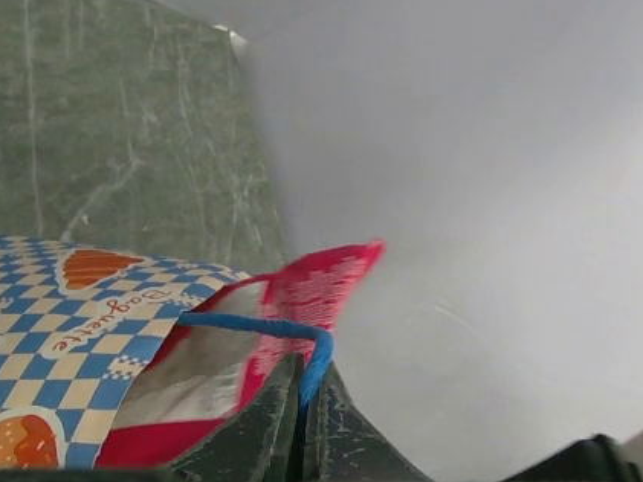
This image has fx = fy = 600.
Need the camera-distance difference: point 332,147 minus point 127,220.
A: 128 millimeters
B: 249 millimeters
C: 66 millimeters
D: 34 millimeters
Answer:
B
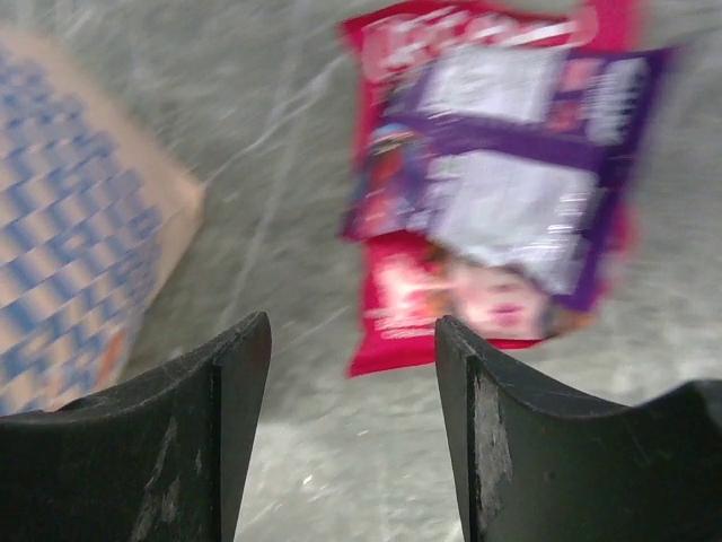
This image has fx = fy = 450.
Need the camera-distance difference: point 306,468 minus point 477,379.
A: 143 millimeters
B: 236 millimeters
C: 87 millimeters
Answer:
B
